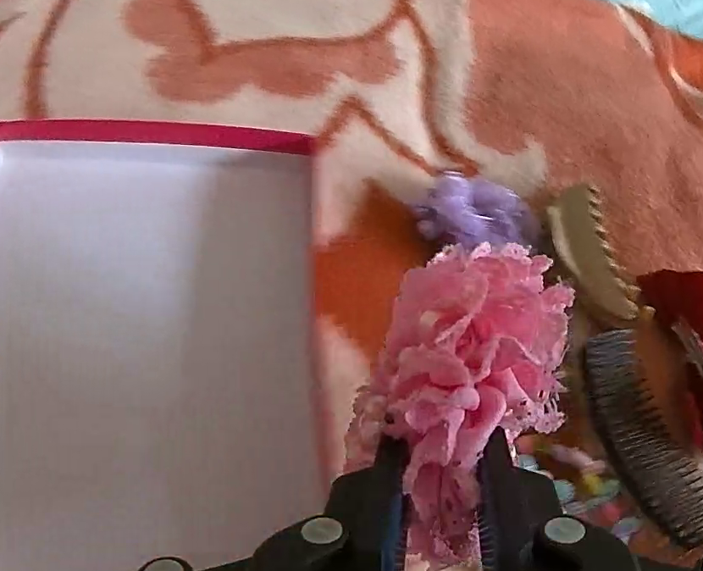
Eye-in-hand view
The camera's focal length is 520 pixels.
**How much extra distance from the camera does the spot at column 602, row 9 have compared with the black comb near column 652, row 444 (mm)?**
234 mm

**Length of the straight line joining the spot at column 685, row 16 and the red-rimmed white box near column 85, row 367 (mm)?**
718 mm

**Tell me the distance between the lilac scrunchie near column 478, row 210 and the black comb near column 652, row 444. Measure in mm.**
163 mm

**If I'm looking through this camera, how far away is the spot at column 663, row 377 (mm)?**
255 mm

